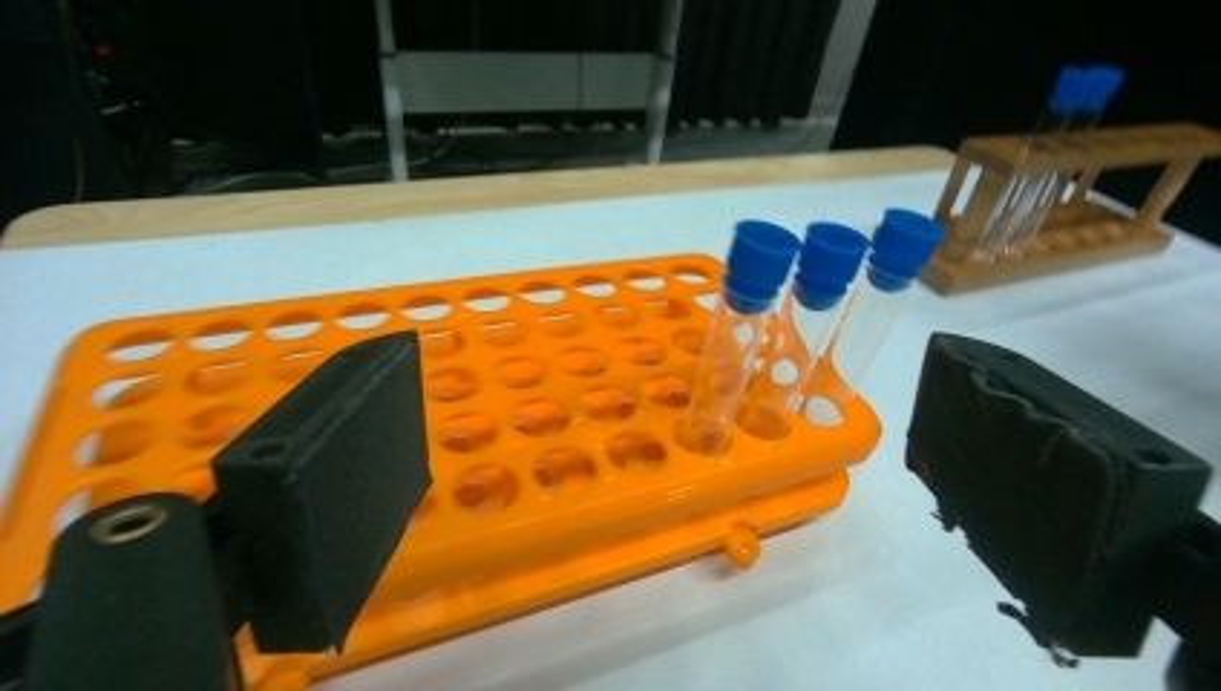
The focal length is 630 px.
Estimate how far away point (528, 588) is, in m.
0.18
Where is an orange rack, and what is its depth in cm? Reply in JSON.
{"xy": [571, 505], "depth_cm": 16.7}
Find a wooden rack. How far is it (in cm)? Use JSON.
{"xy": [1092, 234], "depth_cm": 44.8}
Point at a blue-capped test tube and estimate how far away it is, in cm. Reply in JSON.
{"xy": [764, 246], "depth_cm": 14.7}
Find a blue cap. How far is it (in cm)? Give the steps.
Position in the image: (833, 251)
Edge pixels: (806, 307), (843, 226)
Apparent span = √((843 - 806)² + (307 - 226)²) = 89 px
True span ≈ 2.3 cm
Depth = focal length × true span / apparent span = 630 × 2.3 / 89 = 16.3 cm
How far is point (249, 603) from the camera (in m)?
0.06
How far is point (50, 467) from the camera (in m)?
0.16
